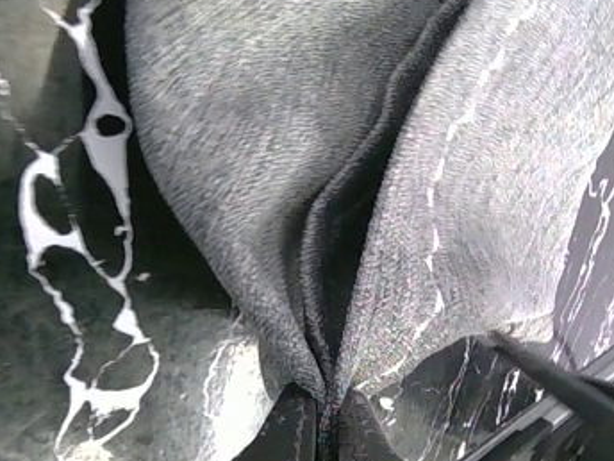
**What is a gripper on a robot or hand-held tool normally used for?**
It is used for grasping and moving objects.

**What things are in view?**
Grey fabric, dark gripper tips, a marbled surface, a blurry dark rod-like thing

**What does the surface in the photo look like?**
Dark, with white marble-like veins

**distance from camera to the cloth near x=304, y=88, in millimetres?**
~159 mm

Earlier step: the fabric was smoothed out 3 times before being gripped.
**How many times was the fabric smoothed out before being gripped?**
It was smoothed out 3 times.

